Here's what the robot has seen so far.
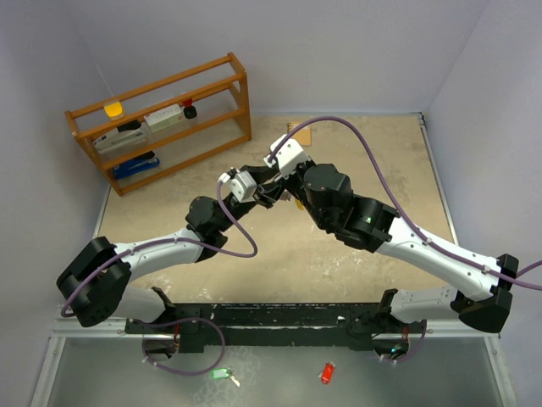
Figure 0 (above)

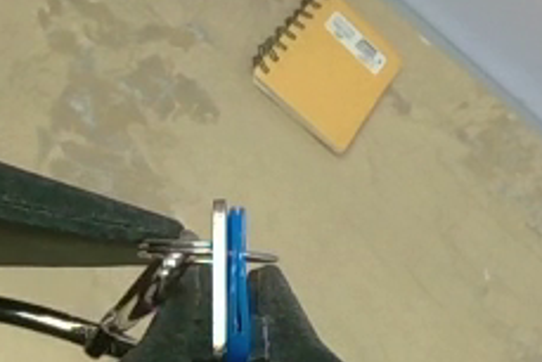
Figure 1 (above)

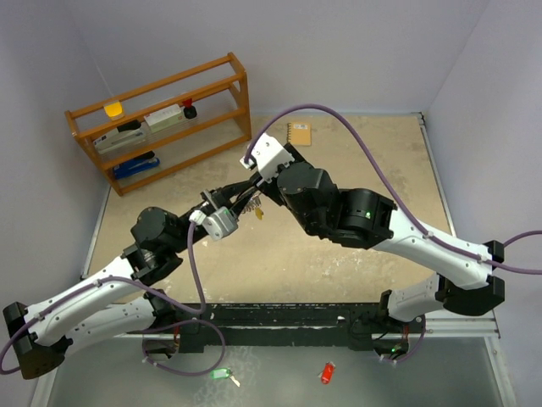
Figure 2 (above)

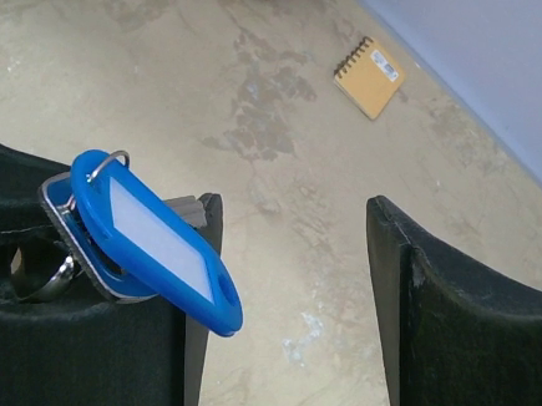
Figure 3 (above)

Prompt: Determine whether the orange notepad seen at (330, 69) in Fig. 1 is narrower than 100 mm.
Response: yes

